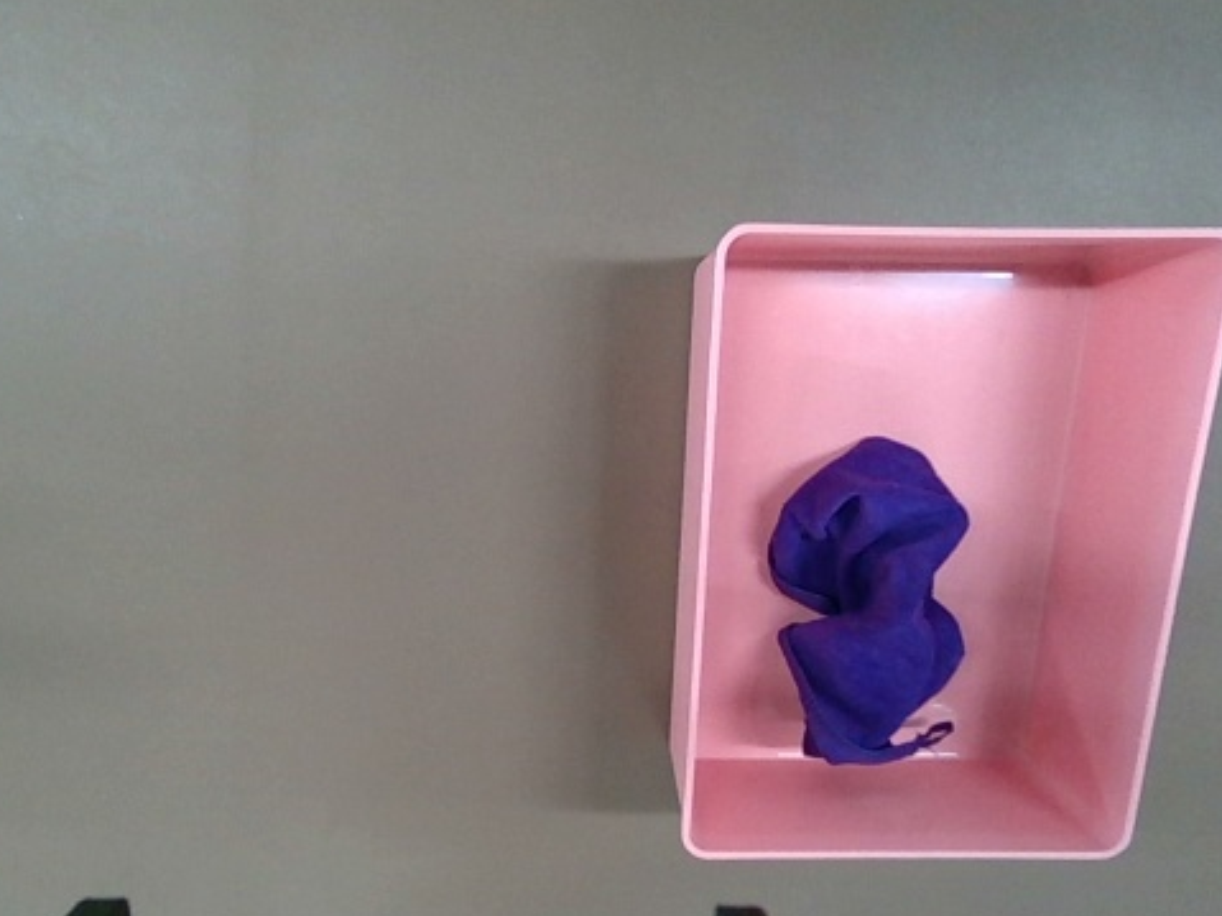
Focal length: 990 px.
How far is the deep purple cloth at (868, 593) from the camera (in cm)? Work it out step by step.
True size ≈ 18.0 cm
Edge pixels: (868, 440), (868, 761)
Size in pixels = 761 - 440 = 321 px
Depth = focal length · true size / size in pixels = 990 · 18.0 / 321 = 55.5 cm
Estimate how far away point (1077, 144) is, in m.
0.524
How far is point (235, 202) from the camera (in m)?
0.534
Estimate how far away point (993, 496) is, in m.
0.574
